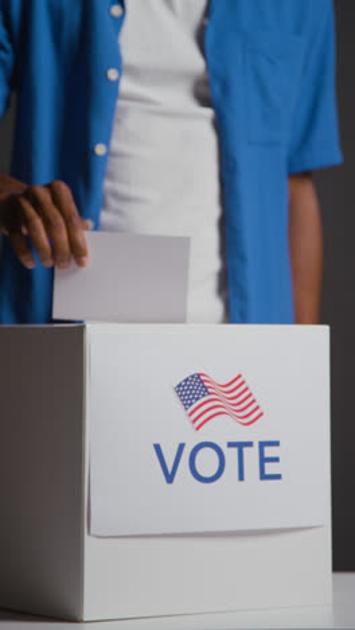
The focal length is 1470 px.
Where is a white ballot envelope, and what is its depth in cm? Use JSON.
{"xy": [125, 280], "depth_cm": 133.4}
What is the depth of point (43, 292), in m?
1.76
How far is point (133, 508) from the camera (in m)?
1.26
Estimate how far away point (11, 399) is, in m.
1.33
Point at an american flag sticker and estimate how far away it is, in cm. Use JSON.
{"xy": [217, 400], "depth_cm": 128.8}
